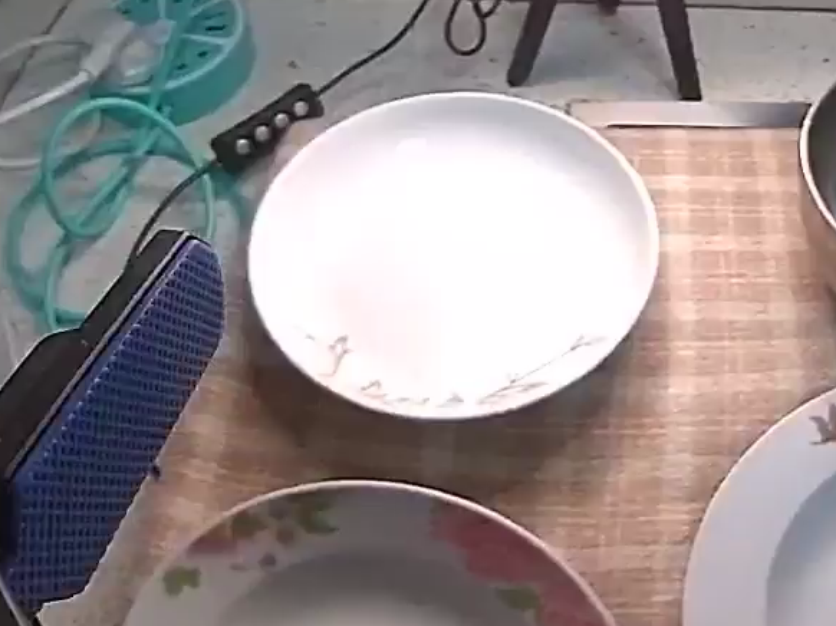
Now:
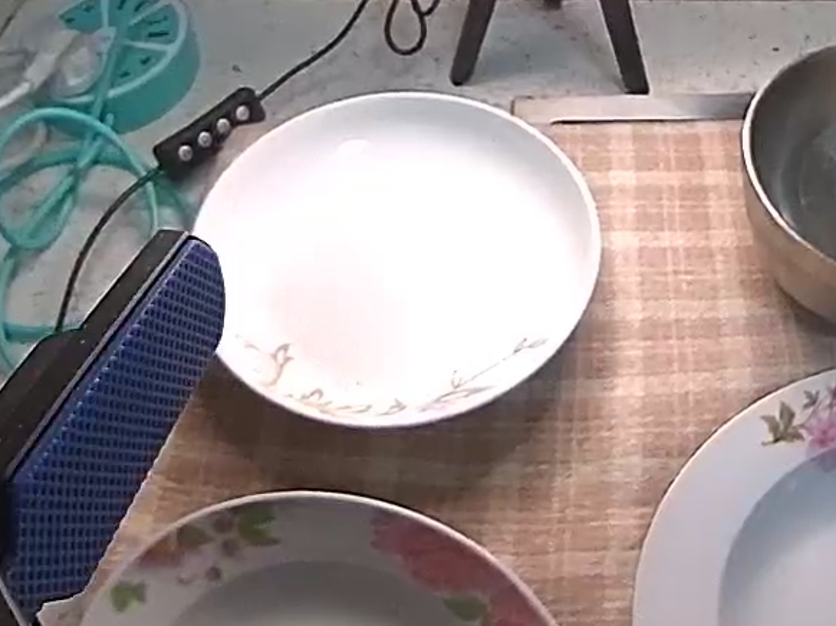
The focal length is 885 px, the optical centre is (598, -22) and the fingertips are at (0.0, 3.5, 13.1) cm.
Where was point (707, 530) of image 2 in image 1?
[755, 527]
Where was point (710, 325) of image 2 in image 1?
[761, 327]
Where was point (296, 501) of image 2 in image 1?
[354, 490]
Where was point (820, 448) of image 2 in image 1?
out of view
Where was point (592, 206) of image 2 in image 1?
[650, 208]
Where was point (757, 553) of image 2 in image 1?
[804, 550]
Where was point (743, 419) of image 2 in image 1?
[792, 420]
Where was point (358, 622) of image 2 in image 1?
[410, 610]
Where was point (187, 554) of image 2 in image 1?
[241, 541]
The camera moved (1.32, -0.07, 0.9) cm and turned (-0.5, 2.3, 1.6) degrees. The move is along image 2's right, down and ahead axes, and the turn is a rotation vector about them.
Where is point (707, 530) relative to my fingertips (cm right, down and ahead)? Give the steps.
In image 1: (755, 527)
Lens distortion: too large to triangulate
Depth by eye ≈ 26.6 cm
Right of the camera ≈ 3.8 cm
Down from the camera ≈ 19.4 cm
Offset = (right, down, depth) - fingertips = (3.8, 19.4, 26.6) - (0.0, 3.5, 13.1) = (3.8, 15.9, 13.5) cm
Is that point where the fingertips would close? no
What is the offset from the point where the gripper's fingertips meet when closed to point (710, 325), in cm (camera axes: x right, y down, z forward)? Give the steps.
In image 1: (761, 327)
Lens distortion: too large to triangulate
Depth by eye ≈ 36.1 cm
Right of the camera ≈ 4.8 cm
Down from the camera ≈ 15.0 cm
Offset = (right, down, depth) - fingertips = (4.8, 15.0, 36.1) - (0.0, 3.5, 13.1) = (4.8, 11.5, 23.0) cm
Is that point where the fingertips would close? no
